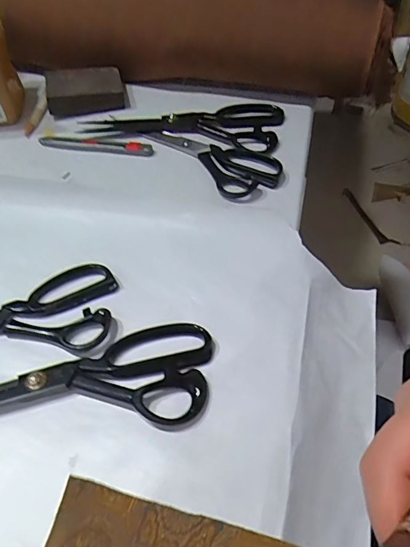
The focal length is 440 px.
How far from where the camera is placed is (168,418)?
32.0 cm

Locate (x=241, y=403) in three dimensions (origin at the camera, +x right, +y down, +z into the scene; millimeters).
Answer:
(27, 99, 332)

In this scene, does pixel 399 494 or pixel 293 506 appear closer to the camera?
pixel 399 494

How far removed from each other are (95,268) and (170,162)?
174 mm

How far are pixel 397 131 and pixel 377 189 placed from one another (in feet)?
1.14

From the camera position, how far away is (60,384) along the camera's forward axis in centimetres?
33.3

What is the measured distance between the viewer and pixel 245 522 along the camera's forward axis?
0.929 ft

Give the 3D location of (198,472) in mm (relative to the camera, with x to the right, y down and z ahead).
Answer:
(-4, 137, 301)

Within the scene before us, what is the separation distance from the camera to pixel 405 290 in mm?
1131

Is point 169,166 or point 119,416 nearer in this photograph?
point 119,416

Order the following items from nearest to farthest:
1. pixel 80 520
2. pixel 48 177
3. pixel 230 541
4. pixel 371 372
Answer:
pixel 230 541, pixel 80 520, pixel 371 372, pixel 48 177

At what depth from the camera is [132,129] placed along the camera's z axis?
0.55 meters

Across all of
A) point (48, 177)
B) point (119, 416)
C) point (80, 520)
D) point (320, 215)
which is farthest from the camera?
point (320, 215)

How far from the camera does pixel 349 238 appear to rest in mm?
1341

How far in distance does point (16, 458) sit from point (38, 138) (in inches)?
15.22

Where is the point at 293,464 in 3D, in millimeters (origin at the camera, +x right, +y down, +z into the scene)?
(61, 133, 304)

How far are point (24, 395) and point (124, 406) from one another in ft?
0.25

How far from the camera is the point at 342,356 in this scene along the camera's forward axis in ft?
1.22

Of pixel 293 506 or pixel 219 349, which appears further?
pixel 219 349

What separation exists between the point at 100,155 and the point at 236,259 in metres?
0.23

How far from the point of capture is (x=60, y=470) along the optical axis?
30.1cm

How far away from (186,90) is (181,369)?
0.43 m

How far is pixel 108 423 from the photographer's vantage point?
1.054 ft
